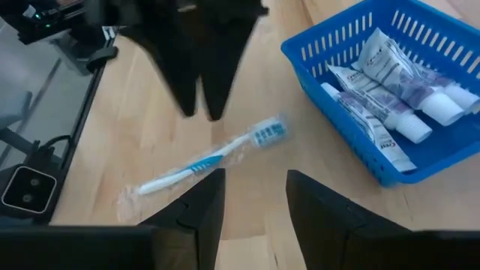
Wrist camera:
Tell me the gap between the fingertips and the white tube @ (367, 121). Use centimeters. Digits only.
=> 12.7
Across and up/down, how far is the blue basket @ (439, 41) from where the TCP is pointing? Use centimeters. Digits only. Count left and down as positive.
=> (-14.8, -5.9)
In the direction the gripper is pointing, how far off is the blue basket @ (439, 41)? Use centimeters. Digits only.
=> 10.9
